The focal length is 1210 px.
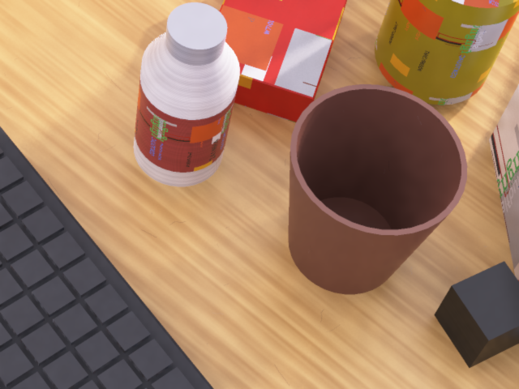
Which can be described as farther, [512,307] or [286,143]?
[286,143]

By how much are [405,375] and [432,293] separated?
0.174ft

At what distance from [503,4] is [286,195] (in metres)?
0.159

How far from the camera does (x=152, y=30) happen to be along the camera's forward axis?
738mm

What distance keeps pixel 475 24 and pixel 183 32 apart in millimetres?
171

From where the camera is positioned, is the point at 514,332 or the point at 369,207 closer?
the point at 514,332

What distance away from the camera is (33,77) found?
70.7cm

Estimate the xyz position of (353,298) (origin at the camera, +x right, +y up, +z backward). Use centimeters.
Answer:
(5.1, -5.7, -65.9)

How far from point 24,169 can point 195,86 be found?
11.2 centimetres

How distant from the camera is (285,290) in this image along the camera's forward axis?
25.83 inches

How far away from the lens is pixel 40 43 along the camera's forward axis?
72.0 centimetres

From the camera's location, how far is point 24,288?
620 millimetres

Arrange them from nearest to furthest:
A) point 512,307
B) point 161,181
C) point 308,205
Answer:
point 308,205 → point 512,307 → point 161,181

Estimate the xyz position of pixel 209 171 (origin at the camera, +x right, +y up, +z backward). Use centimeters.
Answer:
(-2.8, 1.3, -68.1)

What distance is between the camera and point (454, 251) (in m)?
0.685

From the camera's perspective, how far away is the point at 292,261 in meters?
0.666

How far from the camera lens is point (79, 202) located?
667 mm

